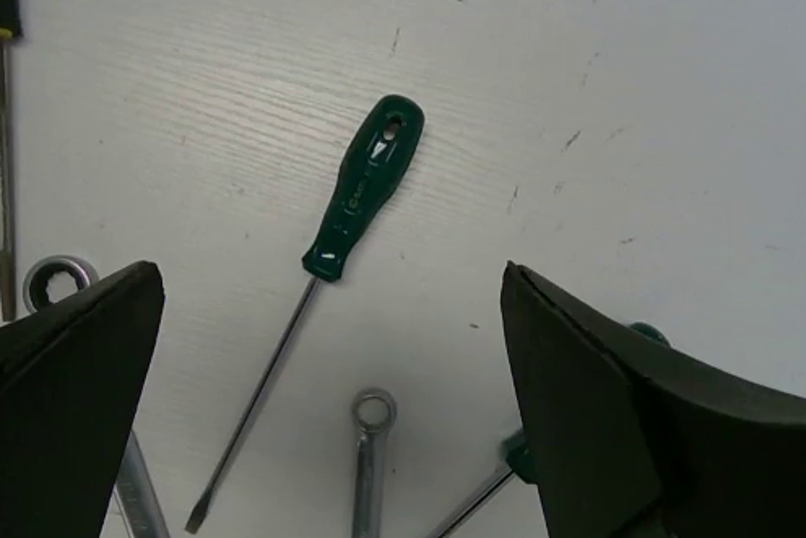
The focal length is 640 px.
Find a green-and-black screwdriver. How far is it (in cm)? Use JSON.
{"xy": [377, 158], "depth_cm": 31.0}
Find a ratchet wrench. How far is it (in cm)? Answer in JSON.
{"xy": [374, 410], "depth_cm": 32.9}
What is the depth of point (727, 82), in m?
0.337
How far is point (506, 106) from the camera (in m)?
0.337
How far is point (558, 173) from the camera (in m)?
0.335
